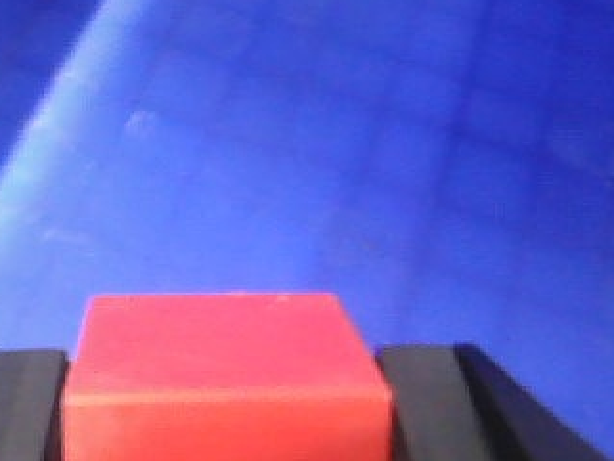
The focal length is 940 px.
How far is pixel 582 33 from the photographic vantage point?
1.414 feet

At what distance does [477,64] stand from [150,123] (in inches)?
5.70

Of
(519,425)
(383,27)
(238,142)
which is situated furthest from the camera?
(383,27)

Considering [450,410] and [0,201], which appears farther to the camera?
[0,201]

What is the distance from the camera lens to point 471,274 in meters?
0.37

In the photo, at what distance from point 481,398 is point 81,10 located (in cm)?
33.9

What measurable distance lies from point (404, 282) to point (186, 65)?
12.9cm

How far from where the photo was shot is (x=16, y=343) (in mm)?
330

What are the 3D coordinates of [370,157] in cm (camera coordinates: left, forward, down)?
(-2.5, 38.5, -3.0)

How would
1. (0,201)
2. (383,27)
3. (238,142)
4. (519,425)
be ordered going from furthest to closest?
(383,27) → (238,142) → (0,201) → (519,425)

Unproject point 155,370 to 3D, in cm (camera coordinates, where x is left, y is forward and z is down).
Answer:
(1.6, 10.2, 1.5)

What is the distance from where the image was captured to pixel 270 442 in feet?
0.32

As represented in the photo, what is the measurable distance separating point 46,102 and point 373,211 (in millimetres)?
139

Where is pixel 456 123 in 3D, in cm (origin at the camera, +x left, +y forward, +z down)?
(-6.2, 39.9, -4.5)

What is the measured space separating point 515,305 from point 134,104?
168 millimetres

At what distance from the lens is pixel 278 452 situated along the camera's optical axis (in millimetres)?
99

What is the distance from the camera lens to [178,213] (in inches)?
14.26

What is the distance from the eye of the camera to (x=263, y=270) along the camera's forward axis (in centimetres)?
35.5

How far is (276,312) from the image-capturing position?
125 millimetres

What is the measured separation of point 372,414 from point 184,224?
0.873 feet

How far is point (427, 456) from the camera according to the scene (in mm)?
95

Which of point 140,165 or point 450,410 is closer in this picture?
point 450,410
